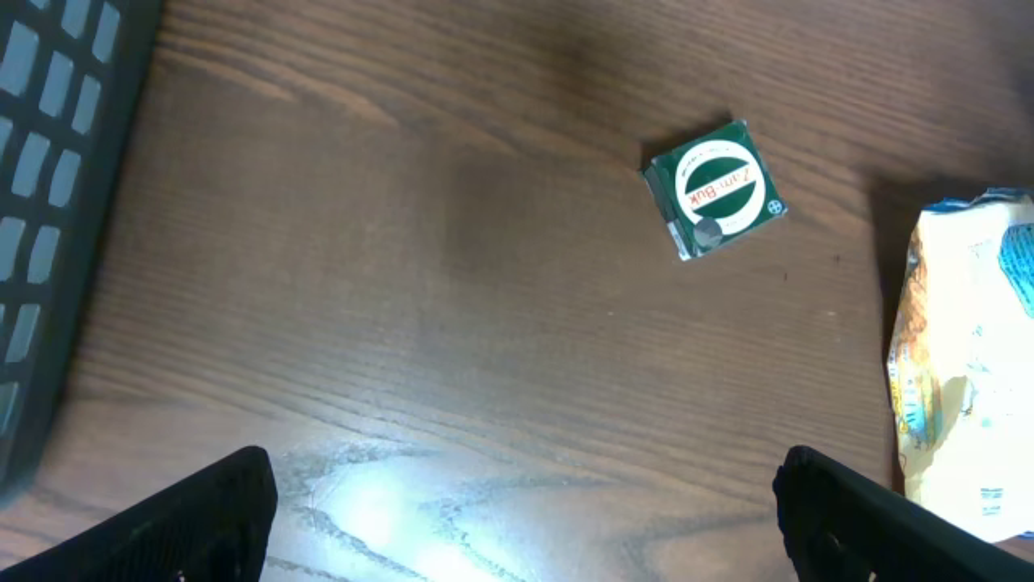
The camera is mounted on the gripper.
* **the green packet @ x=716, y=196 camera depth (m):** 0.305
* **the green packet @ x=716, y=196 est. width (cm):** 6.4
